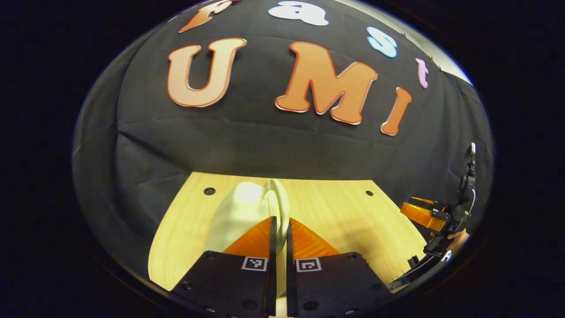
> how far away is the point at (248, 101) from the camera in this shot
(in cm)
46.0 centimetres, roughly.
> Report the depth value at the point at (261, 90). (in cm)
Around 43.5 centimetres.
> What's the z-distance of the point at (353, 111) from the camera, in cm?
I'd say 49.2 centimetres.
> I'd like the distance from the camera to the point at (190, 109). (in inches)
17.4 inches.
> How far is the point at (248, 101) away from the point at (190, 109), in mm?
approx 242 millimetres
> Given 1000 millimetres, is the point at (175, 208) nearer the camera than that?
yes
